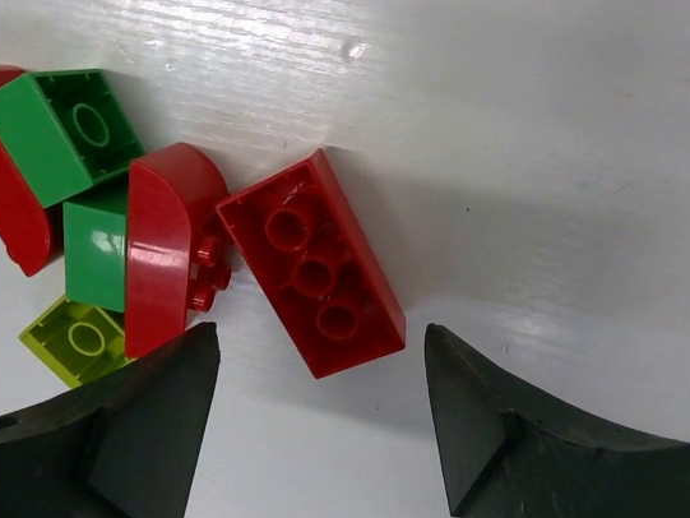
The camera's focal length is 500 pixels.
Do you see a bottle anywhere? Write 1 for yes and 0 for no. 0
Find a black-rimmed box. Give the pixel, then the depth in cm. not in this picture
Locate a long red brick with one point. [311, 263]
